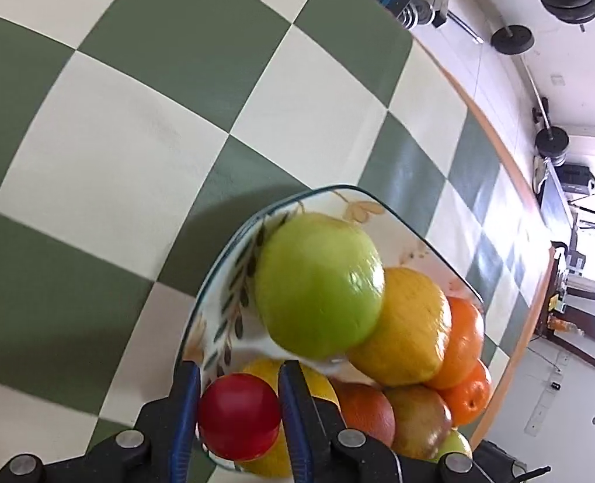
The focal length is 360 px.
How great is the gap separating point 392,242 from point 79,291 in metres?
0.16

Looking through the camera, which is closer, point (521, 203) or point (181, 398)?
point (181, 398)

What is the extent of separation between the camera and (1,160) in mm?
104

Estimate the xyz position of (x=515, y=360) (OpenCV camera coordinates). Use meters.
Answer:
(0.334, 0.164, 0.444)

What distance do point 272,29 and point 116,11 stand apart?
7.9cm

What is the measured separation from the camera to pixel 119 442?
6.7cm

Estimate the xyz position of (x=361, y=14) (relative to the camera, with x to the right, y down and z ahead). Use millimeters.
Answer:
(47, -145, 195)

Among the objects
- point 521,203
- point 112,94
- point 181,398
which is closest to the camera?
point 181,398

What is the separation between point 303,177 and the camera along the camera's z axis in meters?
0.19

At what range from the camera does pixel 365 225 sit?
189 mm

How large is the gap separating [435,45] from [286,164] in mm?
1622

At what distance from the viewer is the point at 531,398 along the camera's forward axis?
65.91 inches

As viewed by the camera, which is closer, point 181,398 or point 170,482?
point 170,482

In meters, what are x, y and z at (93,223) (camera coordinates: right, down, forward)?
(-0.084, -0.009, 0.131)

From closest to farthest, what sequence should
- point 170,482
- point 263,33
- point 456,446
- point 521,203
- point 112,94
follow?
1. point 170,482
2. point 112,94
3. point 263,33
4. point 456,446
5. point 521,203

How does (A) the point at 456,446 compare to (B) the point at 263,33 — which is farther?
(A) the point at 456,446

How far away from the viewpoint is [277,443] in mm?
130

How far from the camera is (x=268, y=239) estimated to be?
152mm

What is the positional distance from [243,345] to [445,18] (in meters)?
1.78

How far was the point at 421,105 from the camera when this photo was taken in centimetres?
23.3

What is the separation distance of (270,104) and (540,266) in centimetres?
47.3

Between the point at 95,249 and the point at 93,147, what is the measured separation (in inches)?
1.70

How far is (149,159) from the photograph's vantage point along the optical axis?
14.1 centimetres
